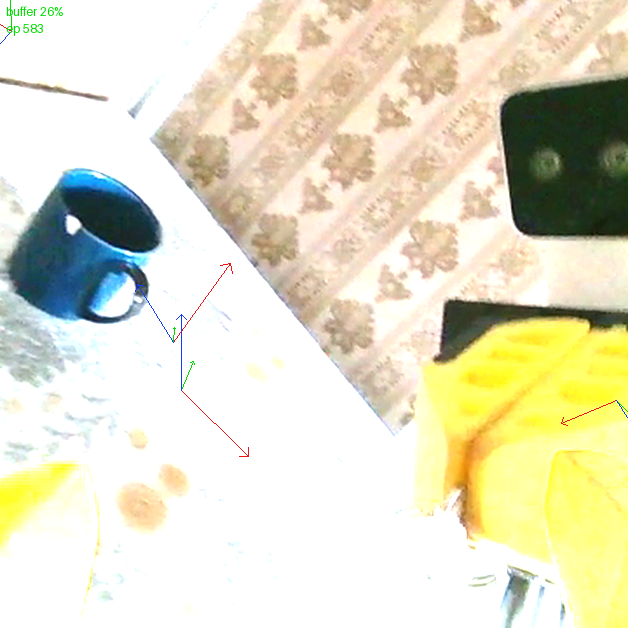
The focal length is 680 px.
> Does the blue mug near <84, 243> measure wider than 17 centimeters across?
no
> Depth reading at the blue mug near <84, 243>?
47.0 centimeters
